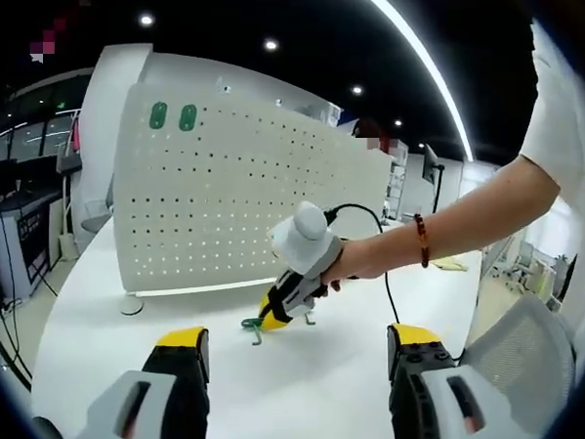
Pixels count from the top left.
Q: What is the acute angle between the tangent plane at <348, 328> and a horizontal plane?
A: roughly 0 degrees
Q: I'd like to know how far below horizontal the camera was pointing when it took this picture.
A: roughly 12 degrees
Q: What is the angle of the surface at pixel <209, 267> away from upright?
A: roughly 0 degrees
